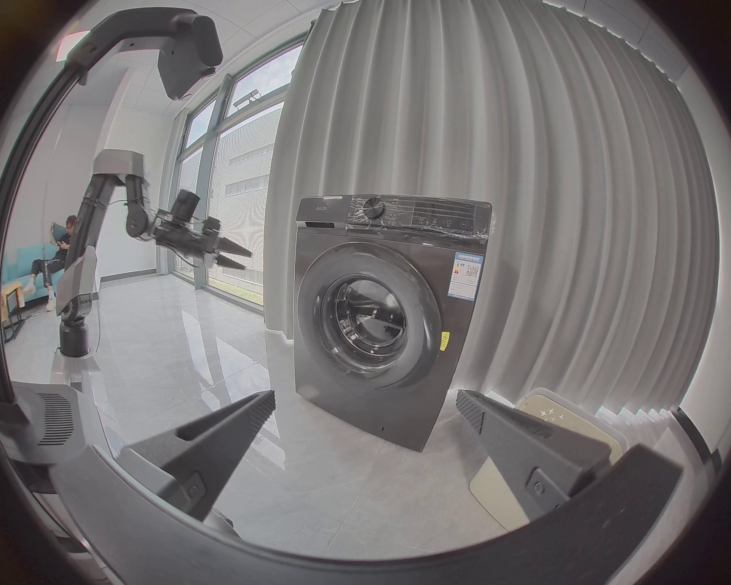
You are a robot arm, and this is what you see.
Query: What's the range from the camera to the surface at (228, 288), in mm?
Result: ~1997 mm
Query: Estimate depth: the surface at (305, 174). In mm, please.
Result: ~1031 mm
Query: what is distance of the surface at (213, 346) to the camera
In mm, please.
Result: ~1049 mm
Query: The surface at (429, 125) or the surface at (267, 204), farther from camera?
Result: the surface at (267, 204)
